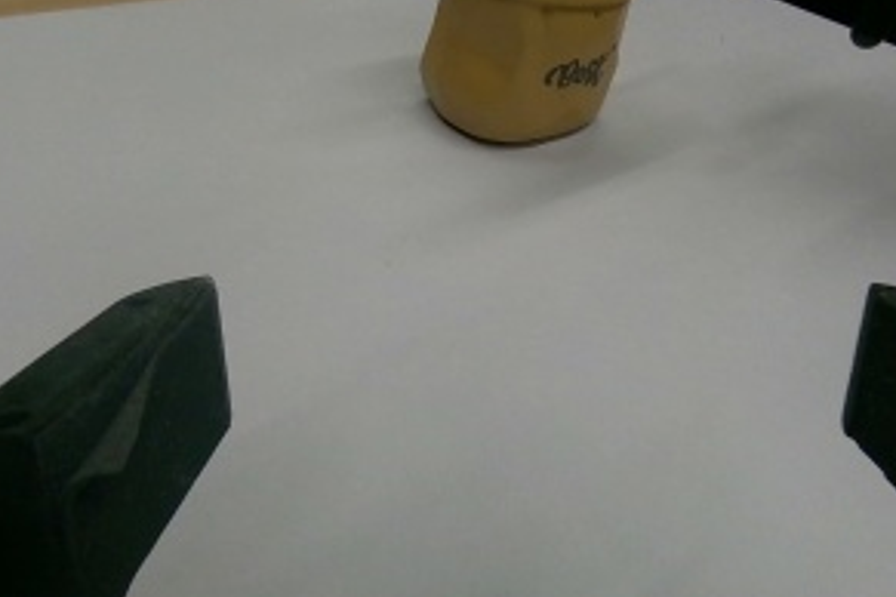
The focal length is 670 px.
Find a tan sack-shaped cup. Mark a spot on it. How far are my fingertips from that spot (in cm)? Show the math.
Where the fingertips would meet: at (526, 319), depth ≈ 11.4 cm
Tan sack-shaped cup: at (518, 53), depth ≈ 25.4 cm
Ahead = object depth - fingertip depth = 25.4 - 11.4 = 14.0 cm
Right of the fingertips ≈ 0.9 cm
Down from the fingertips ≈ -9.2 cm
Total distance = √(ahead² + right² + down²) = √(14.0² + 0.9² + (-9.2)²) = 16.8 cm
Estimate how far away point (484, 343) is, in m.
0.194
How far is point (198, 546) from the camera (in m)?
0.138
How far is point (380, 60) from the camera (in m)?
0.332
